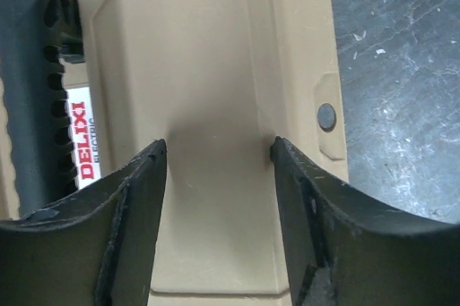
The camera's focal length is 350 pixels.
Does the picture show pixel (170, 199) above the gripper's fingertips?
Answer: no
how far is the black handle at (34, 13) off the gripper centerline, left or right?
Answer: left 6.3 centimetres
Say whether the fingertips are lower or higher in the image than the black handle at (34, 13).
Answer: lower
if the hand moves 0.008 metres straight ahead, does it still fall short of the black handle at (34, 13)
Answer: yes
